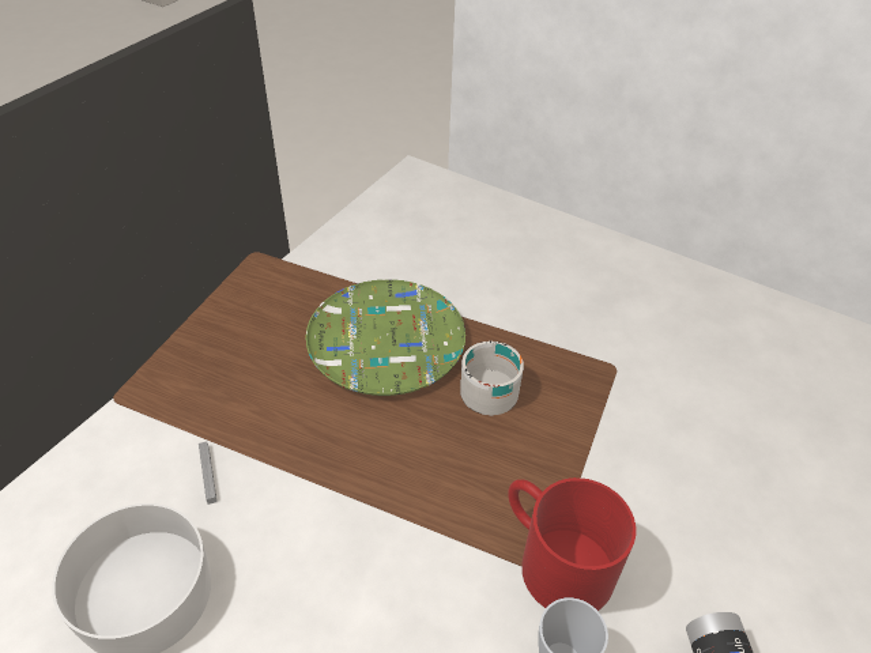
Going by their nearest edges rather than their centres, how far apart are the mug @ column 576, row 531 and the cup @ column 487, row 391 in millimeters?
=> 123 millimetres
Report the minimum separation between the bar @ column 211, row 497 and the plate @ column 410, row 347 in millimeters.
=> 143 millimetres
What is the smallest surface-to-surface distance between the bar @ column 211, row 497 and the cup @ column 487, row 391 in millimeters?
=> 277 millimetres
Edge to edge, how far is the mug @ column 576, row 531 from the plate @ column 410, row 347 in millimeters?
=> 173 millimetres
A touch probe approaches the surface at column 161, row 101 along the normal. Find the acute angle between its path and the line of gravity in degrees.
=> 90°
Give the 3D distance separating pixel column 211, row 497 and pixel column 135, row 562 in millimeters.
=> 88 millimetres
